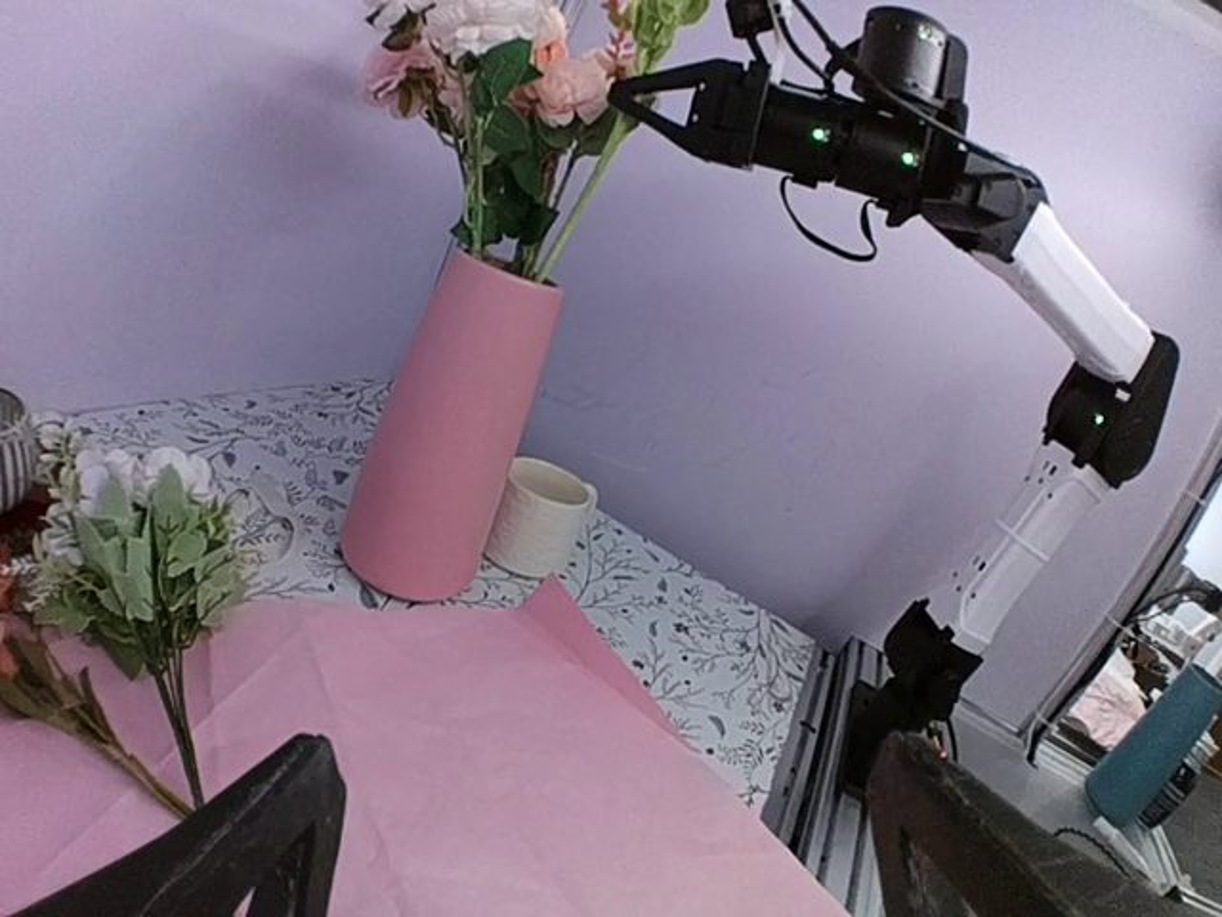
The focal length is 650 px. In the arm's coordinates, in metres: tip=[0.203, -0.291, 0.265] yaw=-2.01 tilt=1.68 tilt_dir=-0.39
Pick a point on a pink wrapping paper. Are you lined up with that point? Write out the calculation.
Pink wrapping paper: at (520, 784)
Spot straight below the gripper: below the image
Gap right in the image ≈ 0.048 m
Gap up in the image ≈ 0.220 m
Image right, in the arm's axes = (cos(yaw), sin(yaw)) = (cos(-2.01), sin(-2.01)) = (-0.425, -0.905)
Image up, in the arm's axes = (-sin(yaw), cos(yaw)) = (0.905, -0.425)
Move = gap right × image right + gap up × image up = 0.048 × (-0.425, -0.905) + 0.220 × (0.905, -0.425) = (0.179, -0.137) m
Goal = tip + move = (0.203, -0.291) + (0.179, -0.137) = (0.382, -0.428) m
Distance to move = √(0.179² + (-0.137)²) = 0.225 m
Lined up (within 0.02 m)? 0.225 ≥ 0.02, so no
